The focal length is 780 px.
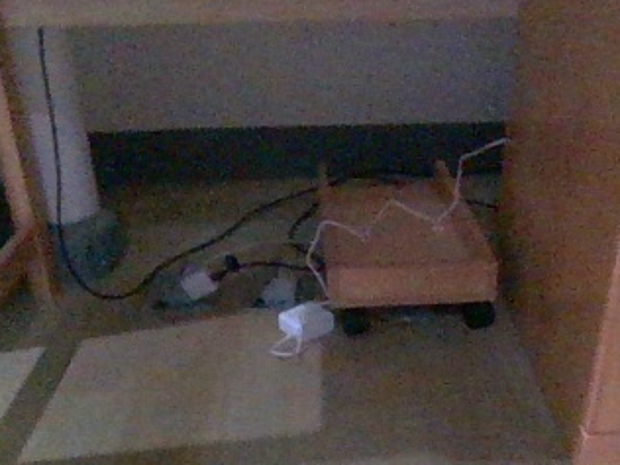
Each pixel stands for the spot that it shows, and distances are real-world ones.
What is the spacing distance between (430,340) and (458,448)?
249 millimetres

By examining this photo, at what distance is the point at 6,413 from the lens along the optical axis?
104.1 cm

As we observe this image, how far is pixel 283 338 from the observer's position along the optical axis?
3.883ft

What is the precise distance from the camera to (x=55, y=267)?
132.6 cm

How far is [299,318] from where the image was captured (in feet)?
3.973

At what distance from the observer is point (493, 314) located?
121.6 centimetres

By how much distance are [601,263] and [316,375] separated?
1.459 ft

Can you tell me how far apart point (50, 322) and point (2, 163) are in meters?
0.252

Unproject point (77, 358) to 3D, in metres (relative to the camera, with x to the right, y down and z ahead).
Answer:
(-0.341, 0.186, 1.155)

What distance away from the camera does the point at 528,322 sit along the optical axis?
1050mm

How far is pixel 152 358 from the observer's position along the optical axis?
114.6cm

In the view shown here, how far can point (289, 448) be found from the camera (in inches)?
37.28

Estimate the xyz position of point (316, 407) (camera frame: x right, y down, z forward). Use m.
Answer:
(0.009, 0.233, 1.024)

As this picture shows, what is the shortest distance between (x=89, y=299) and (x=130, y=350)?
0.187 meters

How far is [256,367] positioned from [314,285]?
10.18 inches

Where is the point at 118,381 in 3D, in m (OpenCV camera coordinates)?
(-0.268, 0.210, 1.097)

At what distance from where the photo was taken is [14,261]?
48.23 inches

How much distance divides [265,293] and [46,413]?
0.416 metres
